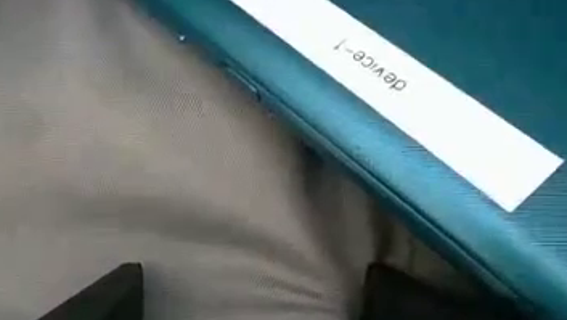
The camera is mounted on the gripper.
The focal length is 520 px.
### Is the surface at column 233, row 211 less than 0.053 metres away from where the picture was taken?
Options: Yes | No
No

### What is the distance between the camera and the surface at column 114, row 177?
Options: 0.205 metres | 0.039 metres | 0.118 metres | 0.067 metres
0.118 metres

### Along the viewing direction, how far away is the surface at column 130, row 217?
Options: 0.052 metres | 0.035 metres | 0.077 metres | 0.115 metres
0.115 metres

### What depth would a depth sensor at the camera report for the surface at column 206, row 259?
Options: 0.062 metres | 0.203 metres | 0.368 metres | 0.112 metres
0.112 metres

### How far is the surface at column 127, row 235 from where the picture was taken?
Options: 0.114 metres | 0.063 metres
0.114 metres

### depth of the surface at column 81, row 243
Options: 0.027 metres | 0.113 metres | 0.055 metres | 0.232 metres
0.113 metres

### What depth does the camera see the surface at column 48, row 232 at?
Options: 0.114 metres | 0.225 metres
0.114 metres

